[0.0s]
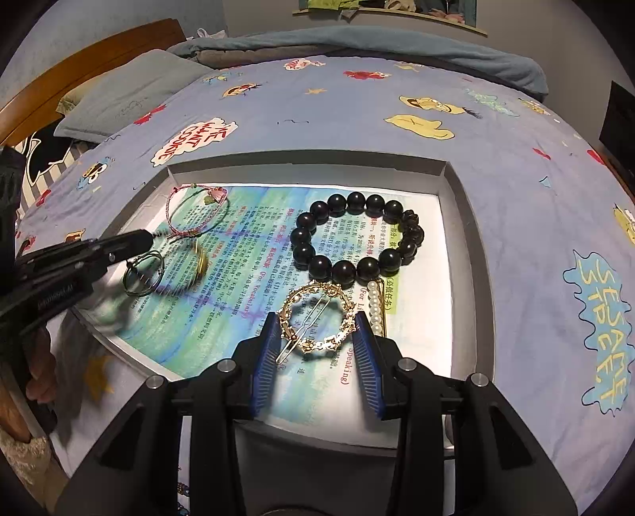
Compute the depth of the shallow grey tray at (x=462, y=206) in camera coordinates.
~13.5 cm

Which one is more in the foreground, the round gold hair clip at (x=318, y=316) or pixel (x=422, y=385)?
pixel (x=422, y=385)

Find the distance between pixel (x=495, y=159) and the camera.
~22.3 cm

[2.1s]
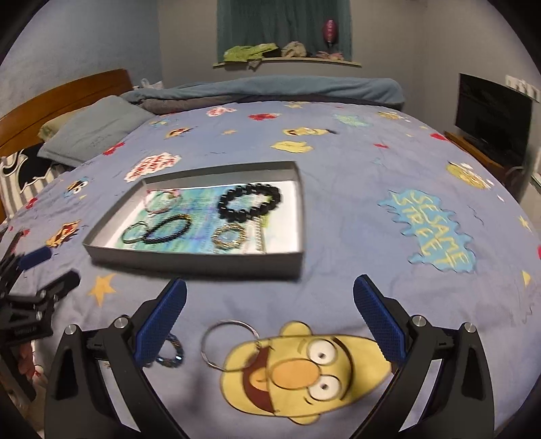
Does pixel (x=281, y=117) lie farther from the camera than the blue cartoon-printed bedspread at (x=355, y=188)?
yes

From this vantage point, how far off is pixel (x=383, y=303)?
~7.7 cm

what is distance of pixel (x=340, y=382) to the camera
~11.3 cm

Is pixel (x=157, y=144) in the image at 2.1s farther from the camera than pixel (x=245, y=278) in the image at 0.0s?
yes

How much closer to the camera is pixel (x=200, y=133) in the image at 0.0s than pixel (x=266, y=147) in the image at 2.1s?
11.9 cm

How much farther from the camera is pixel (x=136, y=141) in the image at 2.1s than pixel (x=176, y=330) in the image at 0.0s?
54.9 cm

